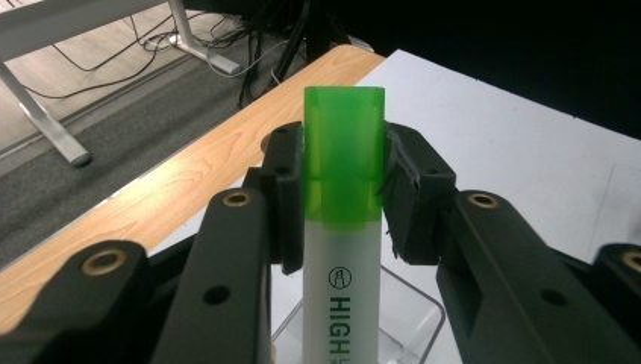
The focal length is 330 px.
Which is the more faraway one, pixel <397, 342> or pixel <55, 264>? pixel <55, 264>
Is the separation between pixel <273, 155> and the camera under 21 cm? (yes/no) yes
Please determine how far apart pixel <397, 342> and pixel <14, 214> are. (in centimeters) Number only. 145.8
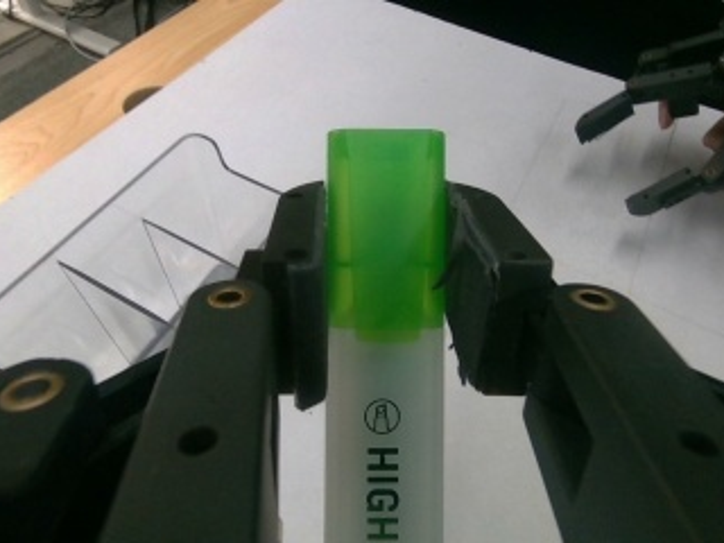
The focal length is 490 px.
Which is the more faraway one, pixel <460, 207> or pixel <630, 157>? pixel <630, 157>
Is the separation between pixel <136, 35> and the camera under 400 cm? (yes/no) yes
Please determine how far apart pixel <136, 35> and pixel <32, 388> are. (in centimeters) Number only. 207.9
